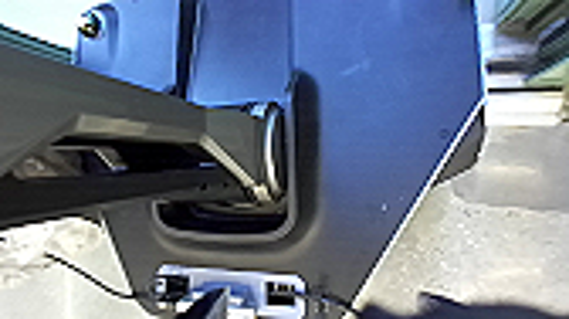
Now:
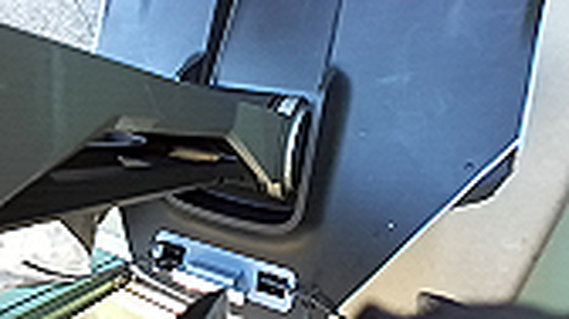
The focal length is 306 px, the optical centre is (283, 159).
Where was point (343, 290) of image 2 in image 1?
[352, 285]
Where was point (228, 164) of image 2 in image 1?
[208, 171]
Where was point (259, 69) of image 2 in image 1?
[229, 89]
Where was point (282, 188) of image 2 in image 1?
[269, 190]
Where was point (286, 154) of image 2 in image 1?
[265, 154]
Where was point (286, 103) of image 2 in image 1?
[257, 108]
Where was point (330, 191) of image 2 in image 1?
[318, 187]
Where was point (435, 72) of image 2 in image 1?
[391, 54]
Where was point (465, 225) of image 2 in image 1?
[463, 201]
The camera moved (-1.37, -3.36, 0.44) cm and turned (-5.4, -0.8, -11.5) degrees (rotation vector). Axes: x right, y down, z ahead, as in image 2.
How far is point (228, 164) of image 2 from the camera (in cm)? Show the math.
Match in image 1: (208, 171)
Lens distortion: small
Without the rotation = (208, 171) rotated by (5.4, 0.8, 11.5) degrees = (214, 128)
Shift in y = 128 - 164 = -36 px
Pixels from centre = 128 - 159 = -31 px
Depth = (focal length * move down - pixels from centre * move ahead) / shift = (306 * (-3.36) - (-31) * 0.44) / (-36) = (-1028.16 - (-13.64)) / (-36) = -1014.52 / (-36) = 28.2 cm
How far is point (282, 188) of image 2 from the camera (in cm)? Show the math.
Match in image 1: (269, 190)
Lens distortion: small
Without the rotation = (269, 190) rotated by (5.4, 0.8, 11.5) degrees = (270, 158)
Shift in y = 158 - 188 = -30 px
Pixels from centre = 158 - 159 = -1 px
Depth = (focal length * move down - pixels from centre * move ahead) / shift = (306 * (-3.36) - (-1) * 0.44) / (-30) = (-1028.16 - (-0.44)) / (-30) = -1027.72 / (-30) = 34.3 cm
